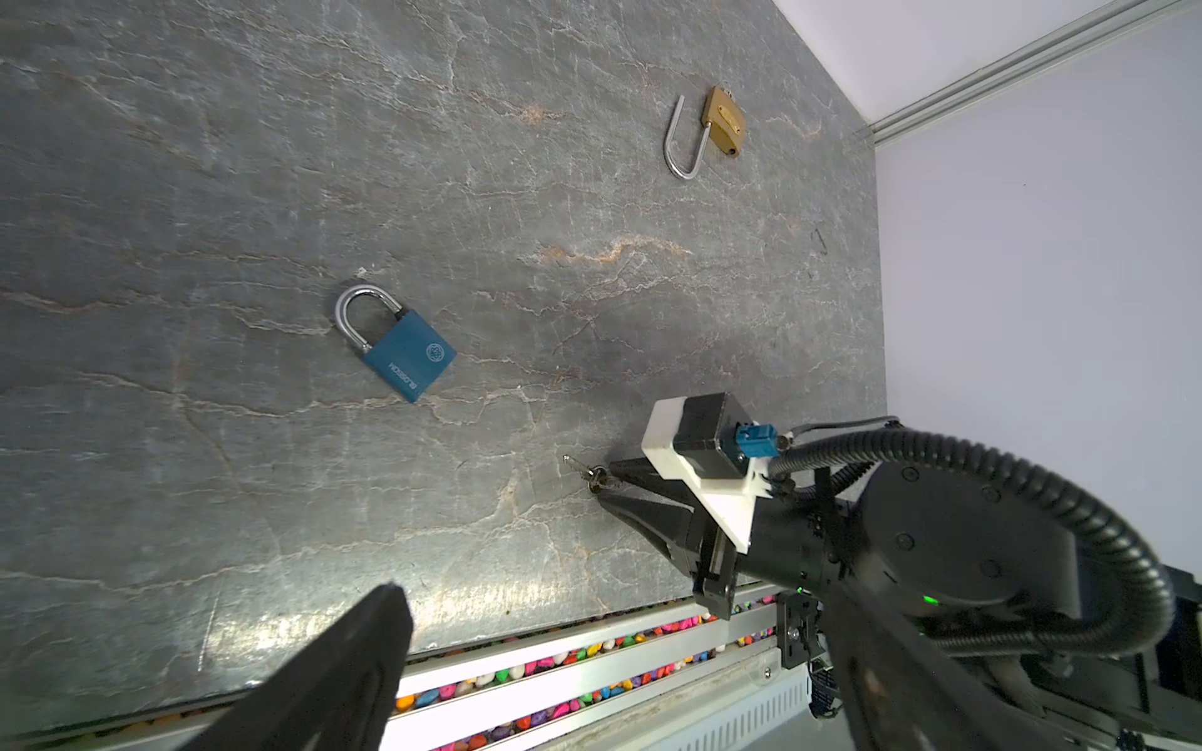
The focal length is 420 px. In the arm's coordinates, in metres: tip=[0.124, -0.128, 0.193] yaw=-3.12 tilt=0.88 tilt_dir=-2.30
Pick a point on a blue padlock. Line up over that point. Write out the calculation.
Blue padlock: pixel (405, 354)
Going straight down, the gripper lands at: (390, 506)
Gap right in the picture ~ 0.000 m
Gap up in the picture ~ 0.078 m
Picture right, in the arm's axes = (cos(yaw), sin(yaw)) = (cos(-3.12), sin(-3.12)) = (-1.000, -0.022)
Picture up, in the arm's axes = (-sin(yaw), cos(yaw)) = (0.022, -1.000)
Move = gap right * picture right + gap up * picture up = 0.000 * (-1.000, -0.022) + 0.078 * (0.022, -1.000) = (0.002, -0.078) m
Target = tip + move = (0.124, -0.128) + (0.002, -0.078) = (0.126, -0.206) m
Distance to move = sqrt(0.002**2 + (-0.078)**2) = 0.078 m
Lined up before the move (within 0.02 m)? 0.078 >= 0.02, so no
